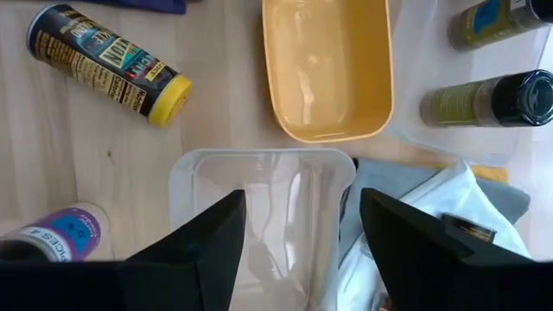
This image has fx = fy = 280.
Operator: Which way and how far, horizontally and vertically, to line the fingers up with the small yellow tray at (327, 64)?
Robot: 4.2 centimetres right, 4.2 centimetres up
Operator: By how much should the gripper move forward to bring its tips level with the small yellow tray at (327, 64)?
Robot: ~20.8 centimetres
